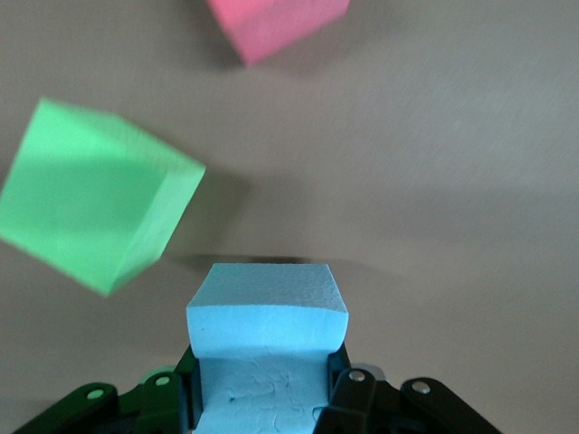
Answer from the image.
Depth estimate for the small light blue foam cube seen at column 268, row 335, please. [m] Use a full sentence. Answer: The distance from the camera to the small light blue foam cube seen at column 268, row 335 is 0.123m.
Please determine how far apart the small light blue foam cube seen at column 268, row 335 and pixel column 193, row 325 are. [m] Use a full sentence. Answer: The small light blue foam cube seen at column 268, row 335 and pixel column 193, row 325 are 0.027m apart.
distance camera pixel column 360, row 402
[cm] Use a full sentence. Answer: Pixel column 360, row 402 appears at a camera distance of 10.0cm.
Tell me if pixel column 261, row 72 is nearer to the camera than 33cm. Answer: yes
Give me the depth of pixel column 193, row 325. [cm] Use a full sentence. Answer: The range from the camera to pixel column 193, row 325 is 12.2cm.
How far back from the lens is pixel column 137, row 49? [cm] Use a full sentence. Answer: Relative to the camera, pixel column 137, row 49 sits at a depth of 18.9cm.
